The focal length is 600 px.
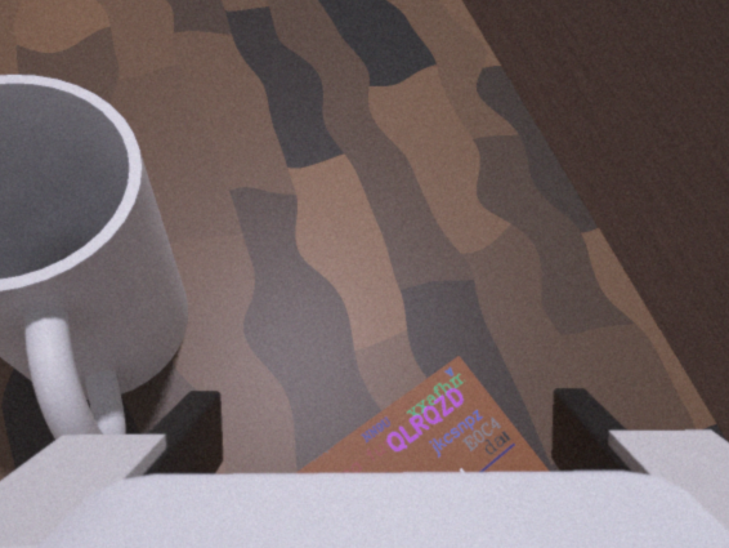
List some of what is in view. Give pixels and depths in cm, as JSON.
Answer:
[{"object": "mug", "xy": [28, 213], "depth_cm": 21.6}]

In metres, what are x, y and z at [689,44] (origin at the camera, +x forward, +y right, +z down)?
(1.360, 0.759, -0.534)

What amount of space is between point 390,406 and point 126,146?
128mm

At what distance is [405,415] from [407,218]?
3.92 inches

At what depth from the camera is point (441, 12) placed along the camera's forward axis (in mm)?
350

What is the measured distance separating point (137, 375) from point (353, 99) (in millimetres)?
174

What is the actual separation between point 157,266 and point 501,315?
0.493 feet

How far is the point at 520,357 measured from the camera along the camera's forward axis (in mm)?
259

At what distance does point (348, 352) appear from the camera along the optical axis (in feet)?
0.82

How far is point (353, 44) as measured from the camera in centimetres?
32.8

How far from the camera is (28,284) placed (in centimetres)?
14.3

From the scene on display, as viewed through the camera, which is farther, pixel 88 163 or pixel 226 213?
pixel 226 213

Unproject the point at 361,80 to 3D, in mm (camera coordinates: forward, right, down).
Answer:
(317, -2, -103)

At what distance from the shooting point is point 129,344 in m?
0.20

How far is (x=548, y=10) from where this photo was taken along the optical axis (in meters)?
1.34

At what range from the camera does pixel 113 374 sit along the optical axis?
0.21 m
